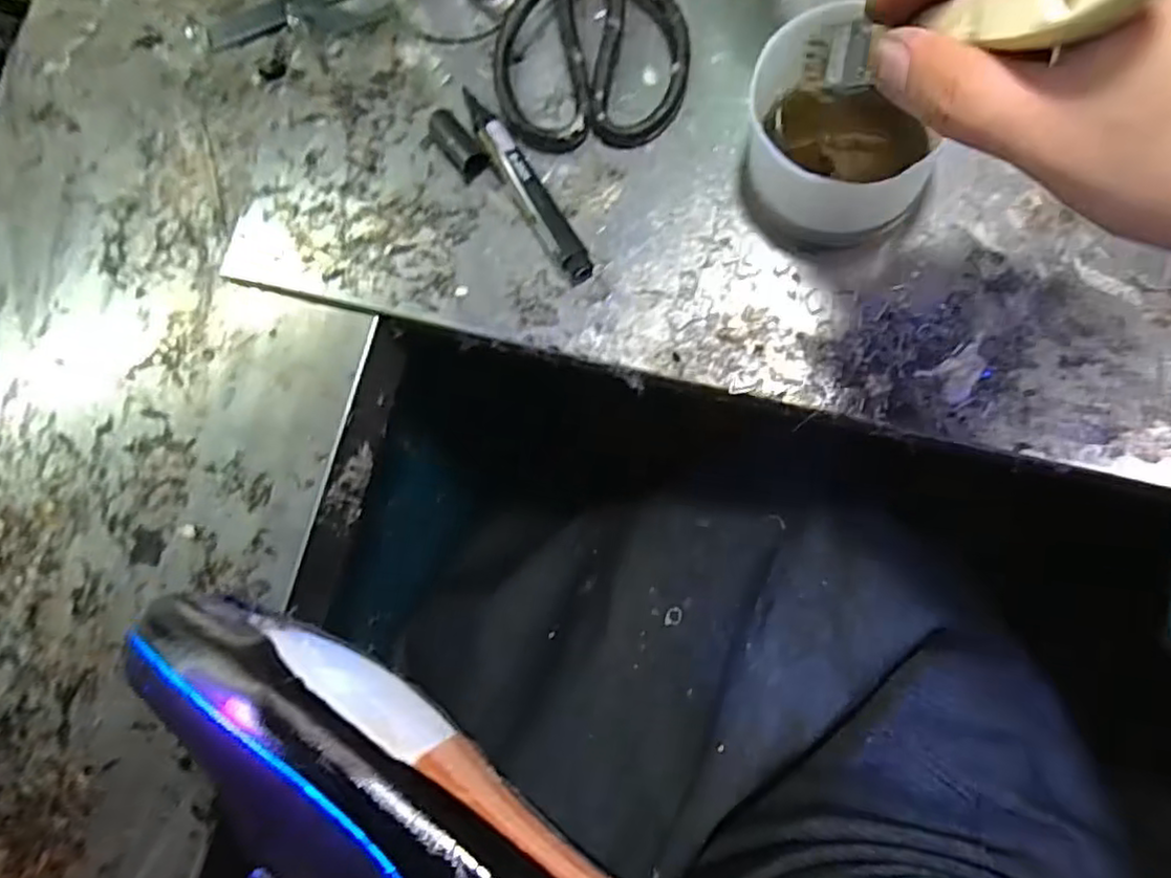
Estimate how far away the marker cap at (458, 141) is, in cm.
37.5
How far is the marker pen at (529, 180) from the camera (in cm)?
37.1
